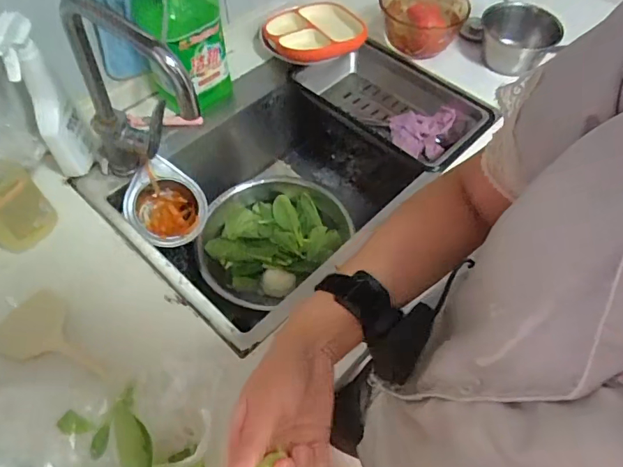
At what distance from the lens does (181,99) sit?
1.782 ft

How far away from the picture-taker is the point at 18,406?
1.729 ft

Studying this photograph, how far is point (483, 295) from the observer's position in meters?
0.30

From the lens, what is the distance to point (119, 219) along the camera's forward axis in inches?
29.49

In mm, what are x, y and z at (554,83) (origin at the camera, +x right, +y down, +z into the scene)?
(166, -102, 309)

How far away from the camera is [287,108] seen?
3.139 feet

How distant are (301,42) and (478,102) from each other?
0.36m

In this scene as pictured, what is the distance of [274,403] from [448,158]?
1.965 feet

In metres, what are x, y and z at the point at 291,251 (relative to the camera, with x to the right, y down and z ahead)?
(-0.039, 0.036, 0.900)

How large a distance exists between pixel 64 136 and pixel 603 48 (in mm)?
710

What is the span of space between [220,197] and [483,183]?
0.60m

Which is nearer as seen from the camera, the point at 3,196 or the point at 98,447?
the point at 98,447

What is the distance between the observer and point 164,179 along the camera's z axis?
82.0 centimetres

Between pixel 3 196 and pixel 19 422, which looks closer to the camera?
pixel 19 422

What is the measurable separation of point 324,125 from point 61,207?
1.799 feet

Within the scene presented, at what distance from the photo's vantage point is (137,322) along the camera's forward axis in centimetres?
65.0

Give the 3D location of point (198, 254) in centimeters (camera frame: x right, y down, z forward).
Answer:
(-20.6, 3.9, 85.0)

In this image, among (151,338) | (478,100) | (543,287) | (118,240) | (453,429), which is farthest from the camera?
(478,100)

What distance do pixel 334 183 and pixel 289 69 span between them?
0.862 ft

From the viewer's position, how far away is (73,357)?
608 millimetres

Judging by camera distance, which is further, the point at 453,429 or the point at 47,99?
the point at 47,99

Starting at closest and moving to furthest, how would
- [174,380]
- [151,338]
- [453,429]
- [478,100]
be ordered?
[453,429]
[174,380]
[151,338]
[478,100]

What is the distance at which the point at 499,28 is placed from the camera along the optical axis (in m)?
0.91
